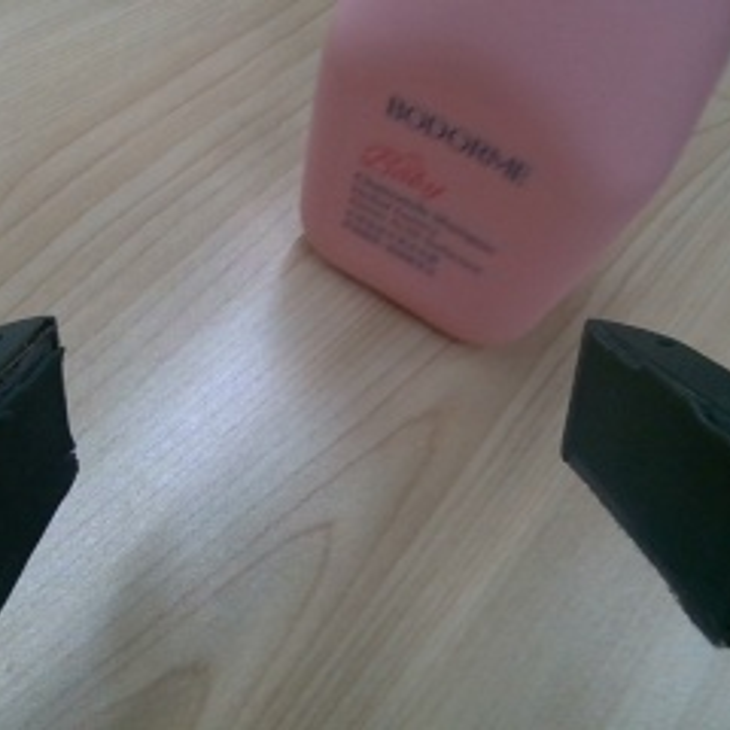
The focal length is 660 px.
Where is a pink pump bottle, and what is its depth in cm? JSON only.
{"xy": [506, 111], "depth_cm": 11.1}
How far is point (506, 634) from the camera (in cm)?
13.9
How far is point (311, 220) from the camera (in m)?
0.163
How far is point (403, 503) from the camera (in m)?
0.150
